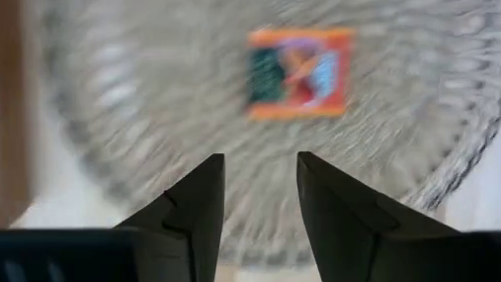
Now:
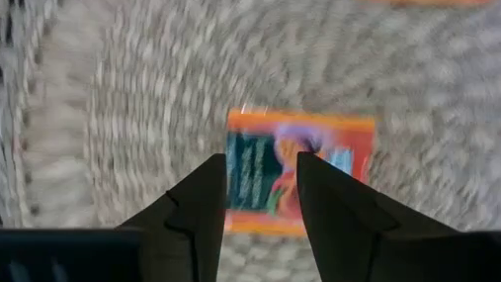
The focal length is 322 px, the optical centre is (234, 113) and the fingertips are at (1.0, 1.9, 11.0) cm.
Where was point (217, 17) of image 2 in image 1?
out of view
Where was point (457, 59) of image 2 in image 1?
out of view
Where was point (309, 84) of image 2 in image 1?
[303, 6]
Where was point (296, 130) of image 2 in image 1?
[295, 42]
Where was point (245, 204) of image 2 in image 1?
[262, 99]
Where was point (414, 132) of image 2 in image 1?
[377, 35]
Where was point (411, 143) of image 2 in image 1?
[375, 44]
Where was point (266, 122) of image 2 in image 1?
[274, 38]
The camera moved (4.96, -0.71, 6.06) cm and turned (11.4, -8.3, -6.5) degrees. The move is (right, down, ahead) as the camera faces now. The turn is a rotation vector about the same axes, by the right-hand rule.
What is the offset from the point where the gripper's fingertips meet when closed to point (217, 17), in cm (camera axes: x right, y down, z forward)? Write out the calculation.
Match in image 1: out of view, so can't triangulate
Estimated depth ~ 17.6 cm
Right of the camera = (x - centre x) * depth / focal length = (217 - 234) * 17.6 / 322 = -0.9 cm
Down from the camera = (y - centre y) * depth / focal length = (17 - 113) * 17.6 / 322 = -5.2 cm
From the fingertips = (right, down, depth) - fingertips = (-0.9, -5.2, 17.6) - (1.0, 1.9, 11.0) = (-1.9, -7.1, 6.6) cm
Would closing now pinch that exact spot? no
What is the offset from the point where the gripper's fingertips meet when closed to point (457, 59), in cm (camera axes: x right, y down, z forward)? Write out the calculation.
Match in image 1: out of view, so can't triangulate
Estimated depth ~ 17.2 cm
Right of the camera ~ 12.1 cm
Down from the camera ~ -2.9 cm
From the fingertips = (right, down, depth) - fingertips = (12.1, -2.9, 17.2) - (1.0, 1.9, 11.0) = (11.1, -4.8, 6.2) cm
Would closing now pinch that exact spot? no
